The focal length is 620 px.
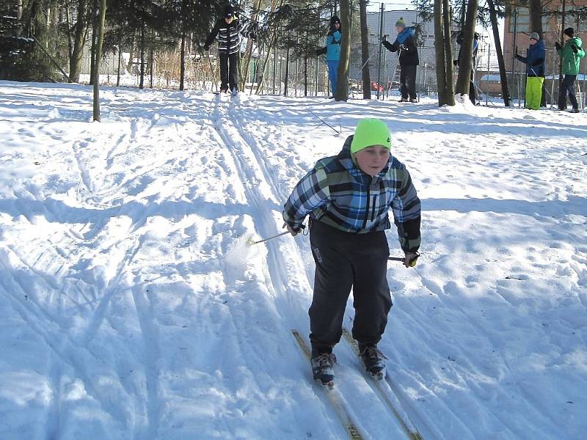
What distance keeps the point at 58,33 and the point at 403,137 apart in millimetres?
16624

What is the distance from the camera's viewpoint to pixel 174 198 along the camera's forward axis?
7250 mm

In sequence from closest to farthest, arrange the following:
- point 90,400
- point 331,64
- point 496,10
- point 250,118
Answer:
point 90,400, point 250,118, point 331,64, point 496,10

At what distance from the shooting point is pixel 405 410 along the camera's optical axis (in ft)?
11.3

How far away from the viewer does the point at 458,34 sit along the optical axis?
20109 millimetres

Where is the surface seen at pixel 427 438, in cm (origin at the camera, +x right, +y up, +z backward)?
(70, -114, -320)

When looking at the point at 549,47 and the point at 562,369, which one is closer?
the point at 562,369

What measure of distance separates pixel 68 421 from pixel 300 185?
1.80 metres

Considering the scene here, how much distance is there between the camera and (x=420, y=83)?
33.8 m

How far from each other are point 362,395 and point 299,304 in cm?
128

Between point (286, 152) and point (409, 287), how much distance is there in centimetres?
490

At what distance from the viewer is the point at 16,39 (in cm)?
2084

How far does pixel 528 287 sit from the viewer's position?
5.04m

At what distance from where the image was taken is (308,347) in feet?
13.5

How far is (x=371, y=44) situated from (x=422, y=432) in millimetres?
22415

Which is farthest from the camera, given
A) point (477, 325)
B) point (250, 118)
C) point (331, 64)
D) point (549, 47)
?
point (549, 47)

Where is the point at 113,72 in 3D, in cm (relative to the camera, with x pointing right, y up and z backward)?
(-1350, 1108, -4612)

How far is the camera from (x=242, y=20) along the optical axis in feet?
75.0

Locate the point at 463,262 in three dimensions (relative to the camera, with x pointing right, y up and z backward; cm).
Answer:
(155, -39, -561)

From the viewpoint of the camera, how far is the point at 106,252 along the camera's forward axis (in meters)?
5.54

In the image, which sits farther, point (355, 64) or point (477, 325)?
point (355, 64)

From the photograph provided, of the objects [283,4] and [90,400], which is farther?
[283,4]

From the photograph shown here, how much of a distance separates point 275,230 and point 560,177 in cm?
438
